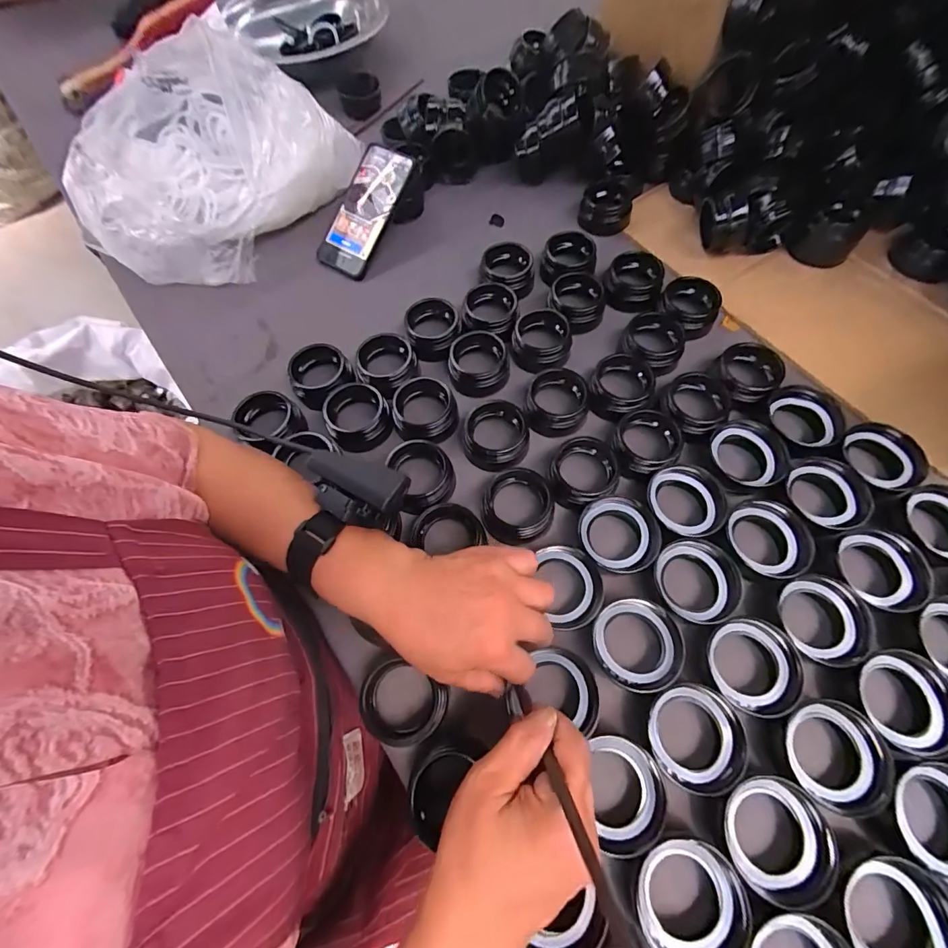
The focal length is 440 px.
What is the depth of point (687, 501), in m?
0.374
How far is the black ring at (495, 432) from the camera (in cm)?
43.0
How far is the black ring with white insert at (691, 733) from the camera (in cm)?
31.9
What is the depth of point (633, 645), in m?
0.328
